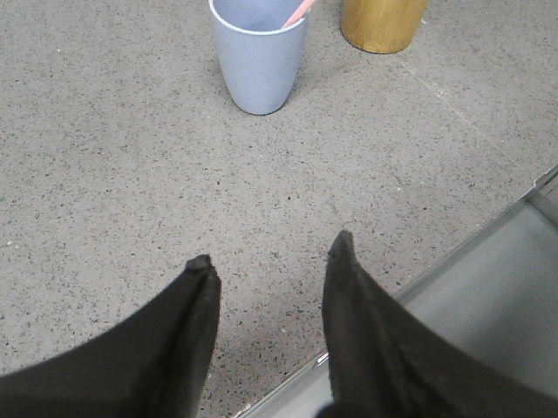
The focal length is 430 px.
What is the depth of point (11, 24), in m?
0.454
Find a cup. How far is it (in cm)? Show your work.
Location: (260, 54)
Endpoints: (219, 57), (301, 57)
Size in pixels = 301 - 219 = 82 px
Actual size ≈ 6.7 cm
Depth = focal length * actual size / size in pixels = 430 * 6.7 / 82 = 35.1 cm
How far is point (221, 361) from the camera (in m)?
0.294
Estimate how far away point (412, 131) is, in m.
0.404
